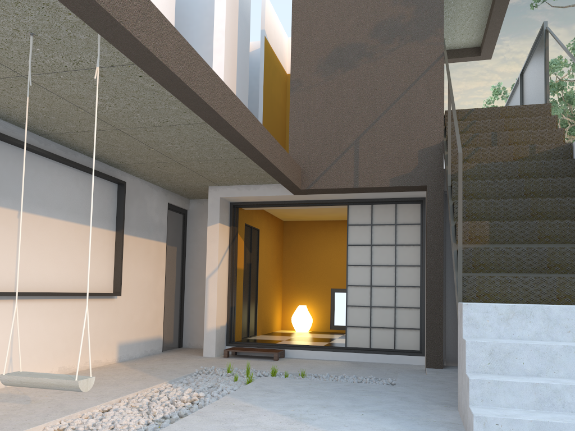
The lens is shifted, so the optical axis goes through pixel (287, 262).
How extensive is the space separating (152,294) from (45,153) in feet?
8.03

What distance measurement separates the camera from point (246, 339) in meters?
7.25

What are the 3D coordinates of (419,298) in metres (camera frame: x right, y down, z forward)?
(1.63, 0.45, 6.12)

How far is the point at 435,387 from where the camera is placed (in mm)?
4191

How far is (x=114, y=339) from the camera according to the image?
556cm

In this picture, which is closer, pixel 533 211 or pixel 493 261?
pixel 493 261

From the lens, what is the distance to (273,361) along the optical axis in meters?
6.02

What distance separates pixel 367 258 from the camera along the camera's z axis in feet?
20.7

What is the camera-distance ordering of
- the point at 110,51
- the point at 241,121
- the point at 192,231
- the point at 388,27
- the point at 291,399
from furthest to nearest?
1. the point at 192,231
2. the point at 388,27
3. the point at 241,121
4. the point at 291,399
5. the point at 110,51

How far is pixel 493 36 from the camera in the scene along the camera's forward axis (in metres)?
8.07

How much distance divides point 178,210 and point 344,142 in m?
2.70

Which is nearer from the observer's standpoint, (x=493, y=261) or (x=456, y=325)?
(x=493, y=261)

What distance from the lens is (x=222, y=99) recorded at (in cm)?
344

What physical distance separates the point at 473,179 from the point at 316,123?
201 centimetres

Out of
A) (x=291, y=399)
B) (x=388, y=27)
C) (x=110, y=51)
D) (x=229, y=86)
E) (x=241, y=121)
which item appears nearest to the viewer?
(x=110, y=51)

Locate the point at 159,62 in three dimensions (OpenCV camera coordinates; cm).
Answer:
(-68, -106, 264)

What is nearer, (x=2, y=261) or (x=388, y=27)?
(x=2, y=261)

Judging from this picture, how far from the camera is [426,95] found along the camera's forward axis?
5491 millimetres

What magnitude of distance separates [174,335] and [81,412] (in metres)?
3.70

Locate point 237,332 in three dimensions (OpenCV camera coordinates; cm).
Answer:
(-71, 100, 704)

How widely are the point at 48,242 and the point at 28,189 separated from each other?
50 cm

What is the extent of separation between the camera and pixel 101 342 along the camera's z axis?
533 cm

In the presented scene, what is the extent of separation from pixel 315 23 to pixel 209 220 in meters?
2.71
